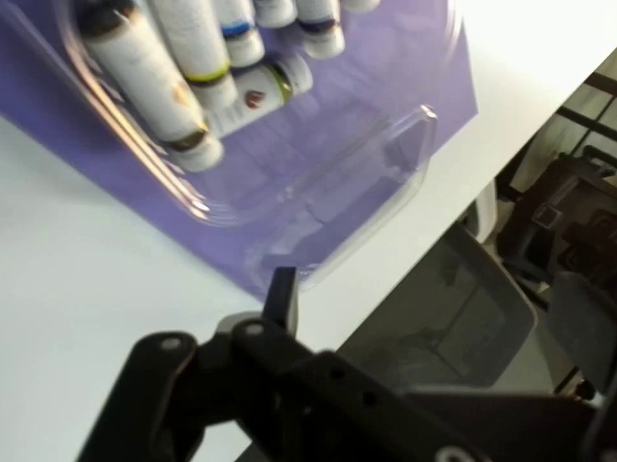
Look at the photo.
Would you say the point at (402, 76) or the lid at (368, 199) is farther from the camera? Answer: The lid at (368, 199).
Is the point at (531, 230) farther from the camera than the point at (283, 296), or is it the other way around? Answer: The point at (531, 230).
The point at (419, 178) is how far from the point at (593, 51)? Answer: 24.6 centimetres.
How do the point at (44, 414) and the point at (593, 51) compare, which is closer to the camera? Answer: The point at (44, 414).
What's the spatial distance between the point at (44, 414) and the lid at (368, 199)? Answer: 29.0 centimetres.
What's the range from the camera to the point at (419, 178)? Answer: 43.3 centimetres.
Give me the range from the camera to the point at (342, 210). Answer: 39.4 centimetres.
